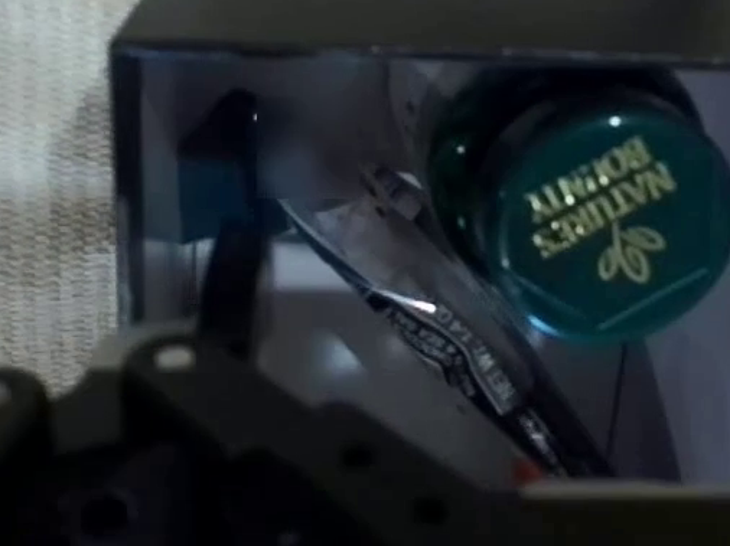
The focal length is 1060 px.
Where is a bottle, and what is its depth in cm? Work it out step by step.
Location: (579, 180)
Edges: (574, 68), (574, 339)
Size in the image = 339 - 68 = 271 px
Real size ≈ 4.2 cm
Distance from the camera = focal length * real size / size in the image = 1060 * 4.2 / 271 = 16.4 cm
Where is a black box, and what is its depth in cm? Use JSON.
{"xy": [283, 22], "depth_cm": 16.6}
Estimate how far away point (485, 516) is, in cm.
8.5
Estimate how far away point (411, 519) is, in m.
0.085
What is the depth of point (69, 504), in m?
0.112
